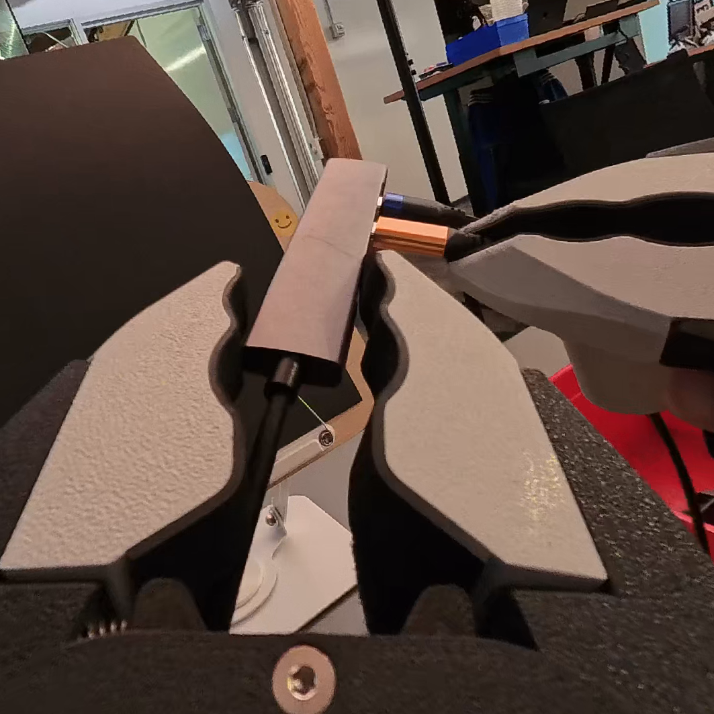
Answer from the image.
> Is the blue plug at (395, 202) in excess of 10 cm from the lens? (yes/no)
Yes.
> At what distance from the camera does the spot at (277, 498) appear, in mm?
526 mm.
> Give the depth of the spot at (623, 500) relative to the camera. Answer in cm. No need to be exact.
8 cm.
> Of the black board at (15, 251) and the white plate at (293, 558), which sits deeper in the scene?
The white plate.
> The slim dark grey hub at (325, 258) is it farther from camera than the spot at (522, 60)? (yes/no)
No.
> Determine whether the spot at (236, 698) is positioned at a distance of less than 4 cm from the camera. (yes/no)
No.
